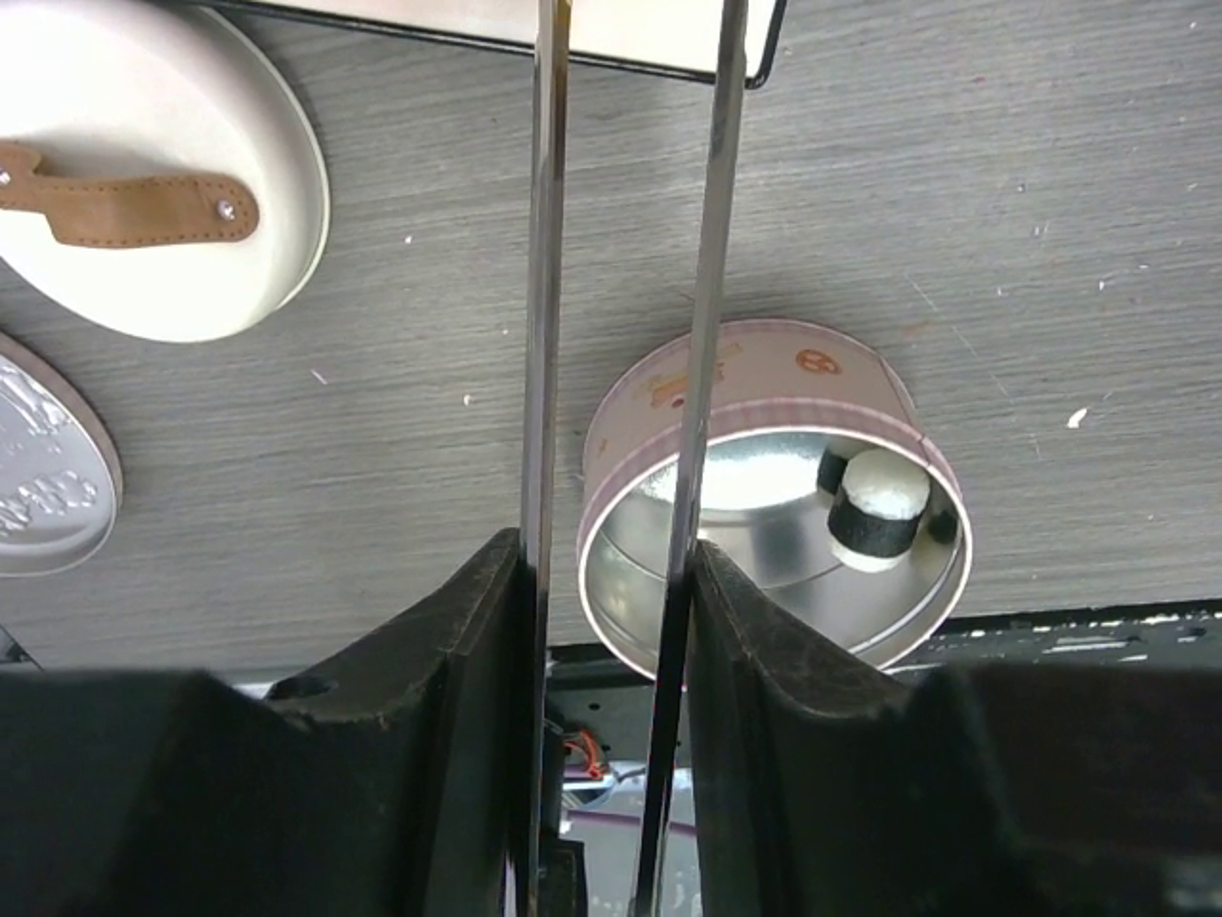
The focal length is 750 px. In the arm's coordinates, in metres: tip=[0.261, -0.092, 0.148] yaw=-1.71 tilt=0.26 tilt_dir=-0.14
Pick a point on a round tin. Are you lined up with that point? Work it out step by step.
Round tin: at (62, 476)
Going straight down, the gripper lands at: (606, 284)
Gap right in the image ≈ -0.230 m
Gap up in the image ≈ -0.089 m
Image right, in the arm's axes = (cos(yaw), sin(yaw)) = (cos(-1.71), sin(-1.71)) = (-0.139, -0.990)
Image up, in the arm's axes = (-sin(yaw), cos(yaw)) = (0.990, -0.139)
Move = gap right · image right + gap up · image up = -0.230 · (-0.139, -0.990) + (-0.089) · (0.990, -0.139) = (-0.056, 0.240) m
Target = tip + move = (0.261, -0.092) + (-0.056, 0.240) = (0.205, 0.148) m
Distance to move = √((-0.056)² + 0.240²) = 0.246 m
Lined up (within 0.02 m)? 0.246 ≥ 0.02, so no
